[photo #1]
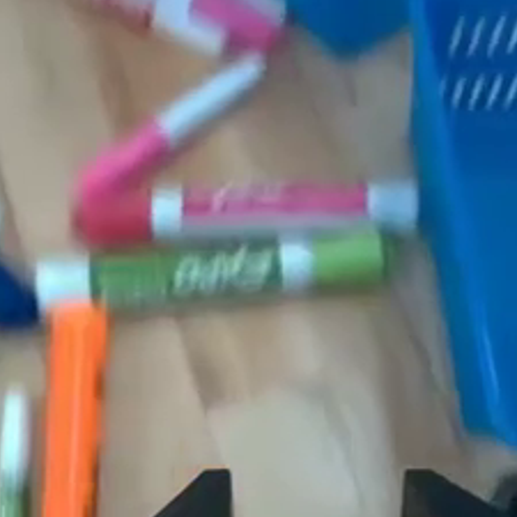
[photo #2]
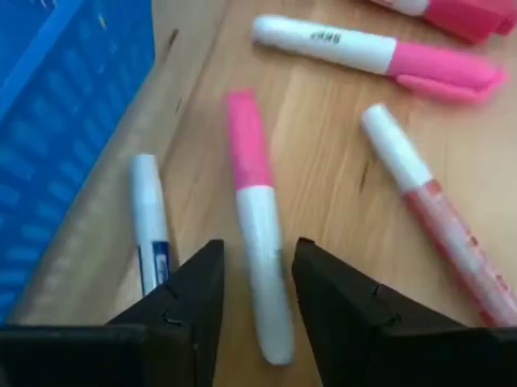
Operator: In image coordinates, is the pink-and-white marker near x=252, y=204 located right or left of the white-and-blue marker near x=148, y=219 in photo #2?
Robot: right
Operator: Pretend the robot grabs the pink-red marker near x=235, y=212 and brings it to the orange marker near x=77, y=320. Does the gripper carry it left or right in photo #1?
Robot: left
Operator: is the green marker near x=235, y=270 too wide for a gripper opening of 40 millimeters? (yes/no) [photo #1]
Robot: no
